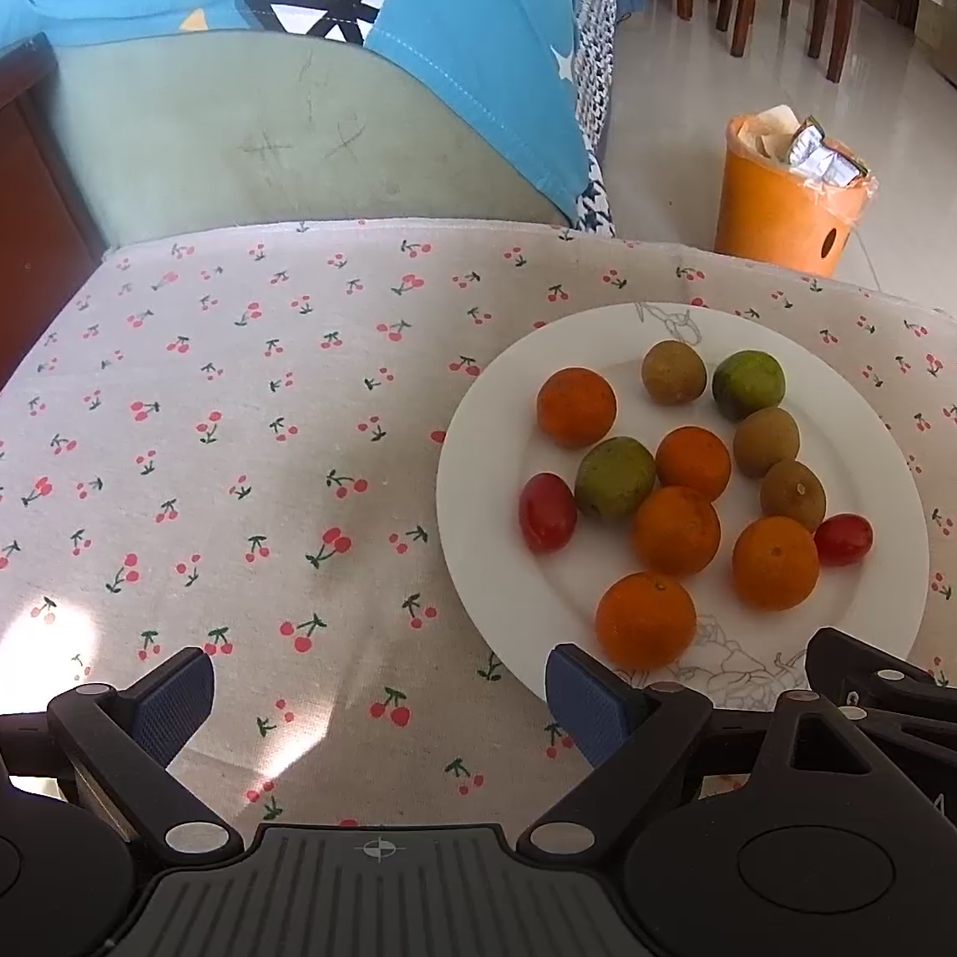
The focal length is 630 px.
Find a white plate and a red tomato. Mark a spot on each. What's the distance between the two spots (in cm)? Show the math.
White plate: pixel (527, 605), depth ≈ 20.7 cm
Red tomato: pixel (545, 498), depth ≈ 21.5 cm
Offset across the image ≈ 3.7 cm
Depth offset = 21.5 − 20.7 = 0.8 cm
Distance = √(offset across the image² + depth offset²) = √(3.7² + 0.8²) = 3.8 cm
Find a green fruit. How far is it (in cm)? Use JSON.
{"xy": [615, 476], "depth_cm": 20.8}
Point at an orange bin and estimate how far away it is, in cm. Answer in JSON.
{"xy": [787, 220], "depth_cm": 54.7}
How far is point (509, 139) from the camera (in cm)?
27.4
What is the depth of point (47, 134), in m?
0.312
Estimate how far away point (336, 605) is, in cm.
22.7
